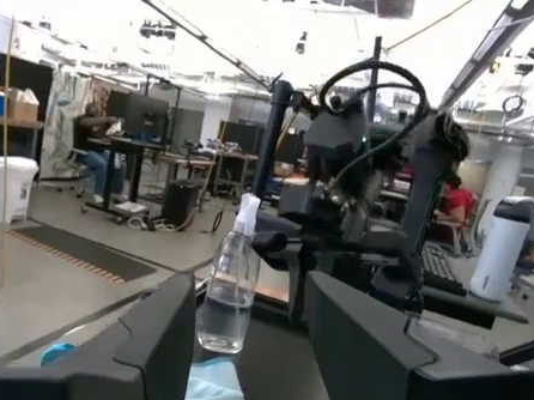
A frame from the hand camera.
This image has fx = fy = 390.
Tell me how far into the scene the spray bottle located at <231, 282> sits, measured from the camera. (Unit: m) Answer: It's about 0.599 m away.
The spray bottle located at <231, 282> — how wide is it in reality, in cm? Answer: About 7.4 cm, judging by the image.
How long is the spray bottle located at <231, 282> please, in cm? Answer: Approximately 25.3 cm.
